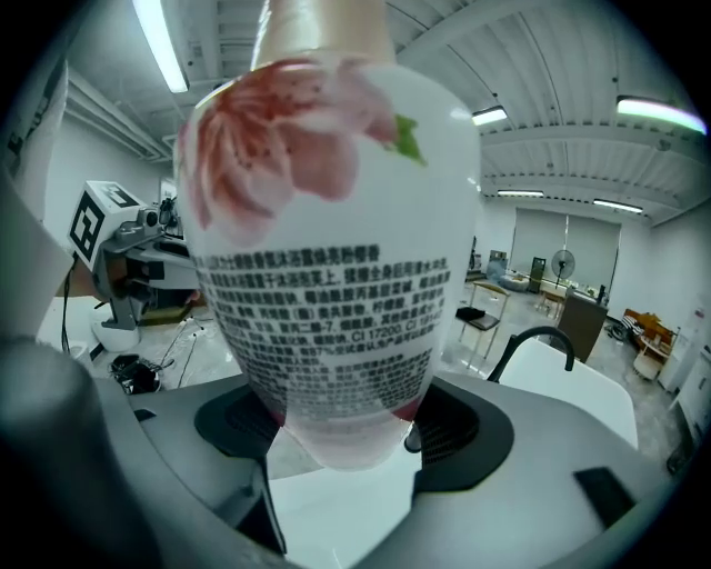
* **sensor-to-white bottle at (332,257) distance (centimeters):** 6.5
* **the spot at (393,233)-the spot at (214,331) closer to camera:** spot at (393,233)
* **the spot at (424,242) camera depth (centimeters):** 6.8
